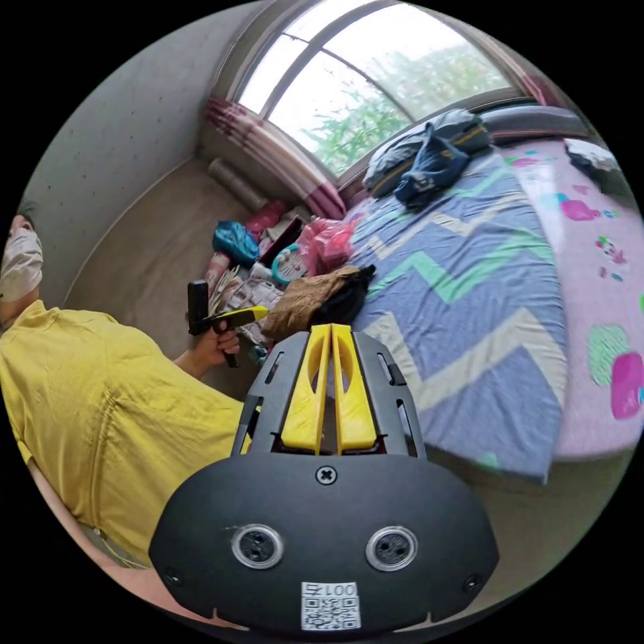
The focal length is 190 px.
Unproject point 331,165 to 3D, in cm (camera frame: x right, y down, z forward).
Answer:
(8.5, -211.6, 194.5)

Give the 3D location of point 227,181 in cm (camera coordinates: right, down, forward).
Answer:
(-141.1, -209.9, 203.1)

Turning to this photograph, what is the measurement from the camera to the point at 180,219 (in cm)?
179.6

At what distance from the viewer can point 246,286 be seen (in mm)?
1301

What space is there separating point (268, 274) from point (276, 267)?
0.253 feet

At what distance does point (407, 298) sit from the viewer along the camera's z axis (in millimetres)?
528

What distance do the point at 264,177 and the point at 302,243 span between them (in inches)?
70.25

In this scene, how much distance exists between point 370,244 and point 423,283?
555mm

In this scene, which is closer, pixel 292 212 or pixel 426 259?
pixel 426 259

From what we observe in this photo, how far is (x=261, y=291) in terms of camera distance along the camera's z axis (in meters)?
1.298

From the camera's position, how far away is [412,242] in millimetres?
670

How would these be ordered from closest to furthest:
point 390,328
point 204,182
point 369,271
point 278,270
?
point 390,328, point 369,271, point 278,270, point 204,182

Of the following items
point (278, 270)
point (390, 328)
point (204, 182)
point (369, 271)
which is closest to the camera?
point (390, 328)

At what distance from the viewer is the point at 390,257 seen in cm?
73.3

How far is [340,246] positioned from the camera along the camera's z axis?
105.8 centimetres

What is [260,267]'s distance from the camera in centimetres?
132.9

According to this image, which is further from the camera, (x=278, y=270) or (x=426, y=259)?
(x=278, y=270)

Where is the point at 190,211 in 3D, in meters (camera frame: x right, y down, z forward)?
(-1.795, -1.543, 1.872)

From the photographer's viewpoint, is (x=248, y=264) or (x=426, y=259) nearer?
(x=426, y=259)

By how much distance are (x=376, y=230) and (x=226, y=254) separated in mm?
1659

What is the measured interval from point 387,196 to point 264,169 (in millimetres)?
1741

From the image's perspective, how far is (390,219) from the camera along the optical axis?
96.0 cm

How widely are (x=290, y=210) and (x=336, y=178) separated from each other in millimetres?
755
